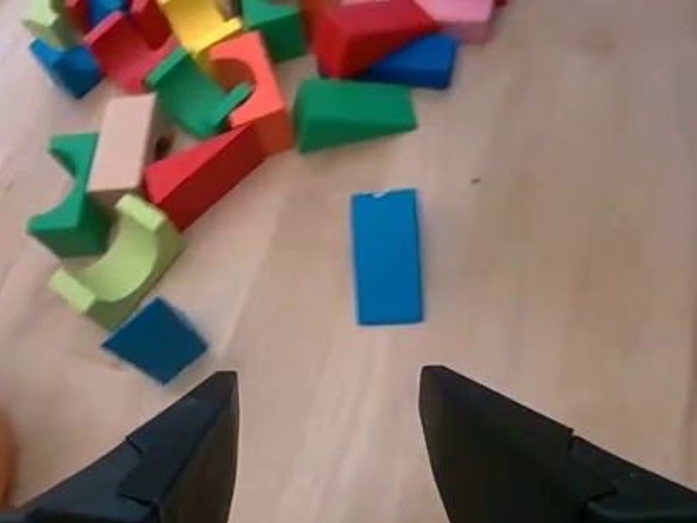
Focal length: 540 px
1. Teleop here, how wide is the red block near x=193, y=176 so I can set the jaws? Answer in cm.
3.1 cm
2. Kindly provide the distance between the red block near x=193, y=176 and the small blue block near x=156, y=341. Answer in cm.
8.8 cm
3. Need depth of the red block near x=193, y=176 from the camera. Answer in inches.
10.5 in
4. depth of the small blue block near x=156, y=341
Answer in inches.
9.1 in
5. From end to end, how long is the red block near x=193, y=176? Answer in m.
0.061 m
